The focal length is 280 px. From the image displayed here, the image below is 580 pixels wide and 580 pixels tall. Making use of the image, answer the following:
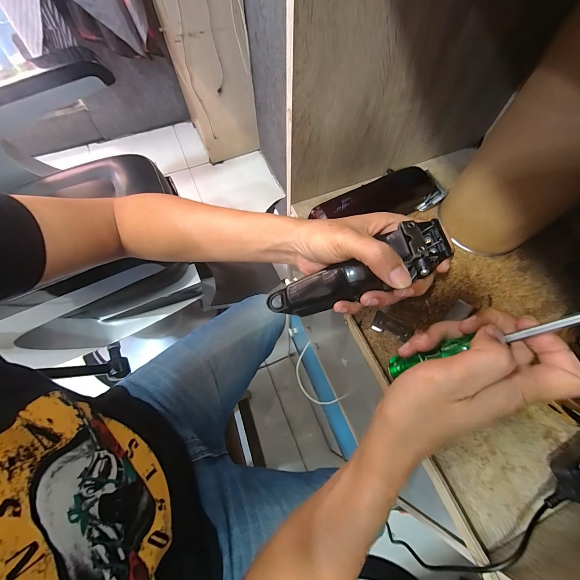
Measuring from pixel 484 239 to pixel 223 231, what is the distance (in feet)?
0.950

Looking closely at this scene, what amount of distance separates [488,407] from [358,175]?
291 mm

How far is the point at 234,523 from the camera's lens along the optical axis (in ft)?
1.496

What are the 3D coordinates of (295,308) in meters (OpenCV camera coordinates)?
(0.006, 0.019, 0.295)

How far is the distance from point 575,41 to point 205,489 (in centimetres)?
62.2

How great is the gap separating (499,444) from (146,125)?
2036 mm

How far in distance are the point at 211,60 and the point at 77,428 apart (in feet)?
4.685

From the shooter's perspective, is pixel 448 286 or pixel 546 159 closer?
pixel 546 159

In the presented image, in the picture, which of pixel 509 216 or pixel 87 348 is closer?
pixel 509 216

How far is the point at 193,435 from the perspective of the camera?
47.4cm

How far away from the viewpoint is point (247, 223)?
1.043 ft

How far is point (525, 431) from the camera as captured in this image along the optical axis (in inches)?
10.06

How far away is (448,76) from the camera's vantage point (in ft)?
0.936

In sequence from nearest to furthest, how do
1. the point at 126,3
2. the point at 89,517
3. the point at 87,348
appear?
the point at 89,517 < the point at 87,348 < the point at 126,3

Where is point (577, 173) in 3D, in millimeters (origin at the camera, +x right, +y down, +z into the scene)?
(226, -91, 223)

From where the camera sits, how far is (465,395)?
0.176 m

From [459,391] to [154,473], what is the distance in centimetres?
38.9

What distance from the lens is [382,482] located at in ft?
0.660

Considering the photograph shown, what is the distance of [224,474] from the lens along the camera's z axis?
48.8cm

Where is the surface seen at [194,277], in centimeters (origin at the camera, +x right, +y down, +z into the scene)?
(-24.5, -3.1, 72.7)

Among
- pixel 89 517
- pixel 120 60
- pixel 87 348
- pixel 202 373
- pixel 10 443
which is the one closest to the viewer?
pixel 10 443

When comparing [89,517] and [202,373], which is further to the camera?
[202,373]

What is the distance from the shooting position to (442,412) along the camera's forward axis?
18.1 cm
